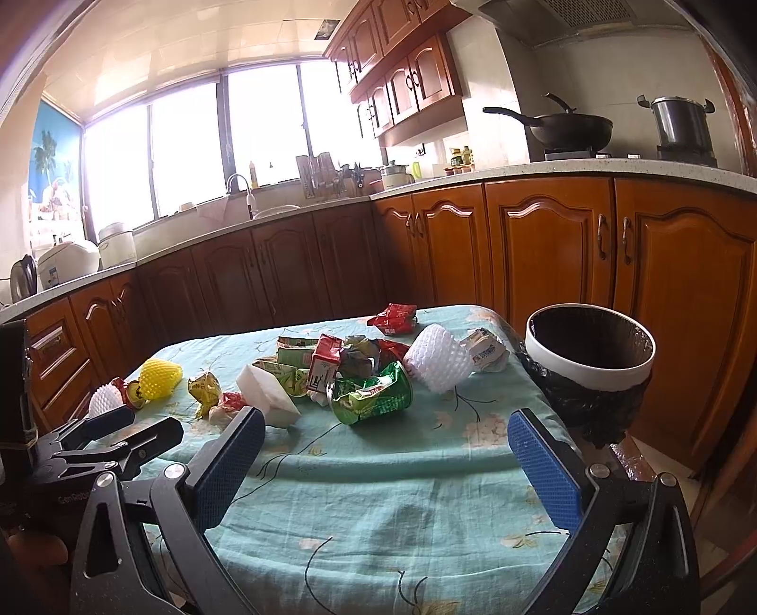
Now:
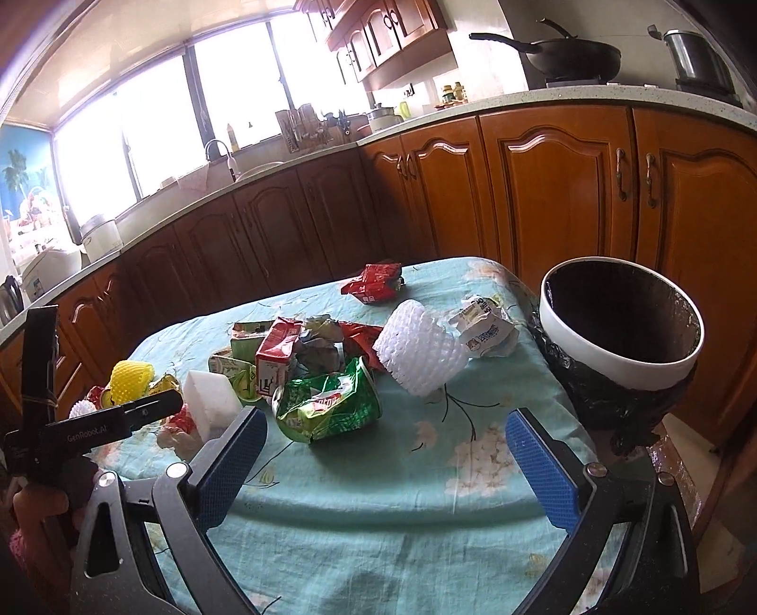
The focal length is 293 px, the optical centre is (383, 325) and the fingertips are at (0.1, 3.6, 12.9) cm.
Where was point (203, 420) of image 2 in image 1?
[262, 401]
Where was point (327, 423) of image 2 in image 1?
[373, 404]
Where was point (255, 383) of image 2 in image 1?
[305, 380]
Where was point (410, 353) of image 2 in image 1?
[435, 358]
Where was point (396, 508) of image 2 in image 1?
[429, 458]
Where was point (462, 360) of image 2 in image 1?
[469, 367]
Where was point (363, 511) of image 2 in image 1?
[403, 462]
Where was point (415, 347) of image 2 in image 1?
[439, 354]
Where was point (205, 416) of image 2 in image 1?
[264, 398]
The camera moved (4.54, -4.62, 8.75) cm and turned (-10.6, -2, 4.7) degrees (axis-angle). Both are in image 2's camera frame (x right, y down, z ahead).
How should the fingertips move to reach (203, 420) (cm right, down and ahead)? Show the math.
Same point in image 1: (262, 401)
Lens distortion: too large to triangulate
Depth by eye ≈ 21.9 cm
Right of the camera ≈ -16.3 cm
Down from the camera ≈ 8.6 cm
Offset = (right, down, depth) - fingertips = (-16.3, 8.6, 21.9) - (0.1, 3.6, 12.9) = (-16.4, 5.0, 9.0) cm
Between the fingers? no
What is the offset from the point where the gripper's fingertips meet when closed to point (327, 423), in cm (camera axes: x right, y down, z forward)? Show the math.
Same point in image 1: (373, 404)
Lens distortion: small
Corrected for the turn = (373, 404) rotated by (10.6, 2, -4.7) degrees = (388, 348)
Disparity in y = 348 - 423 = -75 px
Pixels from centre = 348 - 325 = 23 px
Depth = (focal length × move down - pixels from centre × move ahead) / disparity = (293 × (-4.62) - 23 × 8.75) / (-75) = (-1353.66 - 201.25) / (-75) = -1554.91 / (-75) = 20.7 cm
Right of the camera ≈ -4.1 cm
Down from the camera ≈ 7.3 cm
Offset = (right, down, depth) - fingertips = (-4.1, 7.3, 20.7) - (0.1, 3.6, 12.9) = (-4.2, 3.7, 7.8) cm
Between the fingers? no
